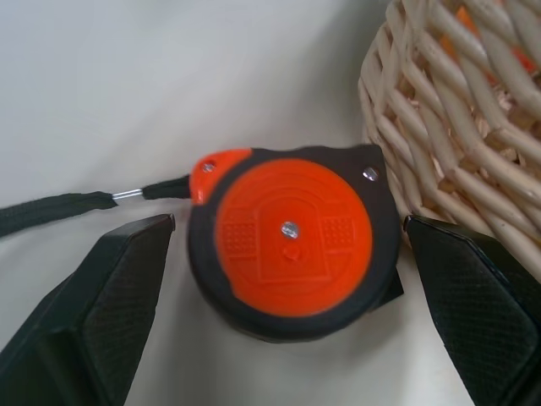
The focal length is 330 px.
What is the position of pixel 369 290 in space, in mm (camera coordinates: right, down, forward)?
(27, 23, 87)

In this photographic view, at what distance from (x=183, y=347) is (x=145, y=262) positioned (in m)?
0.039

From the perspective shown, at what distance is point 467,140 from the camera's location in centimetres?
8.8

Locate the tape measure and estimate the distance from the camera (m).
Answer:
(292, 240), 0.083 m

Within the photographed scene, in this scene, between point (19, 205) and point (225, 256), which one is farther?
point (19, 205)

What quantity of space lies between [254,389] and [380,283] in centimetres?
5.0

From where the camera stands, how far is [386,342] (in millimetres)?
108

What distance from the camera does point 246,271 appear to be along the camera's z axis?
0.270ft

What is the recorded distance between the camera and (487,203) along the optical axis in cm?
9.1

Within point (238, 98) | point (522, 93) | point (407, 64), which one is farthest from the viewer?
point (238, 98)

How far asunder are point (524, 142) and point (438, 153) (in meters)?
0.024

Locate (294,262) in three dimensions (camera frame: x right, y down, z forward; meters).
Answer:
(0.007, 0.015, 0.084)

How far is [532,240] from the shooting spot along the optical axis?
8.8 centimetres

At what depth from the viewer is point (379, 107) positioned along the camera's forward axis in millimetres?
117

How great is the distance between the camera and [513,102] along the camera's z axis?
0.077 metres

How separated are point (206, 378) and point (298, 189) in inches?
2.53

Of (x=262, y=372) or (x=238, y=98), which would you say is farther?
(x=238, y=98)

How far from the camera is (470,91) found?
0.085 meters
